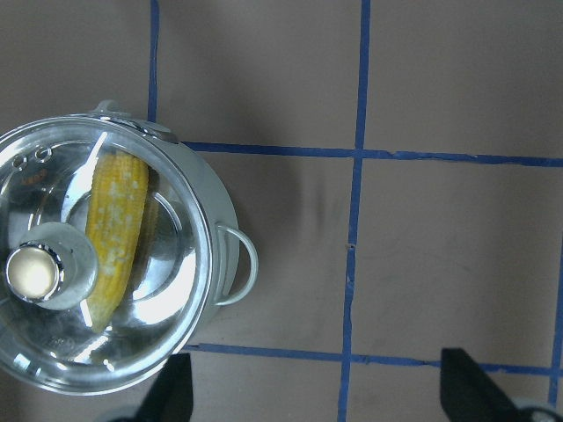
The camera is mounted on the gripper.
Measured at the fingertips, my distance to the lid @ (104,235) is 292 millimetres.
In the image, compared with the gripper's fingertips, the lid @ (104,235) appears higher.
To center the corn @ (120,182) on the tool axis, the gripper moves 167 millimetres left and 59 millimetres up.
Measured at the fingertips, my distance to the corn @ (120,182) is 293 millimetres.
